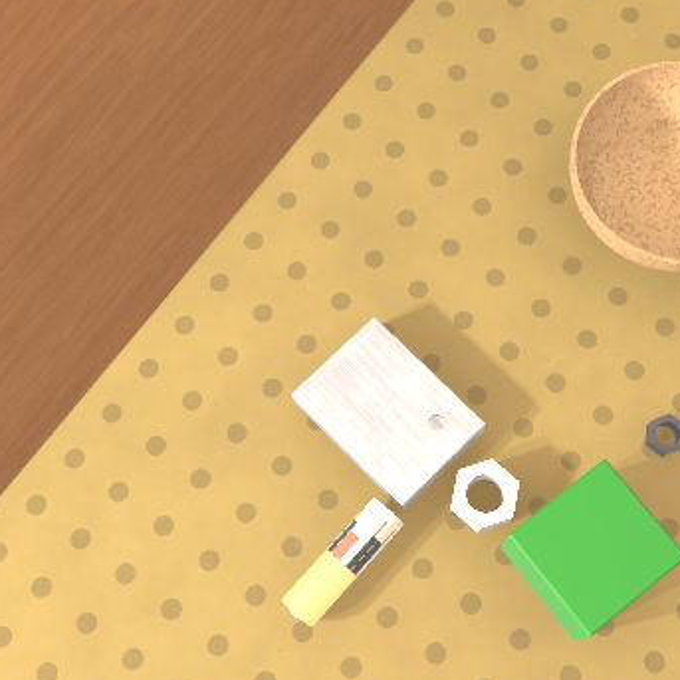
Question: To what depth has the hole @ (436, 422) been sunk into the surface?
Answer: 3 mm.

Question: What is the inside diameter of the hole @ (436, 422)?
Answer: 8 mm.

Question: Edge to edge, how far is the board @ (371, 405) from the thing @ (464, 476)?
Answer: 7 mm.

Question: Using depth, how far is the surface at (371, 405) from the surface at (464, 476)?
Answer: 62 mm.

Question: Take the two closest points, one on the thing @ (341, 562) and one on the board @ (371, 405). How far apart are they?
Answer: 6 mm.

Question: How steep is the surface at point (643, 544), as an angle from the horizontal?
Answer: 0°.

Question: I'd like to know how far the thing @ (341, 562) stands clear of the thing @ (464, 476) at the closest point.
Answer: 26 mm.

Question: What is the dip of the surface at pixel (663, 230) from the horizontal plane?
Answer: 0°.

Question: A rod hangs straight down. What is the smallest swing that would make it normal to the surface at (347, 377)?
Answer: 0°.

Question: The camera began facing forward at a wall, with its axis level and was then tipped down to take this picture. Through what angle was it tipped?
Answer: 71°.

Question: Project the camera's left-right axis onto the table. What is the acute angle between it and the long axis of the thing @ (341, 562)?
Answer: 47°.

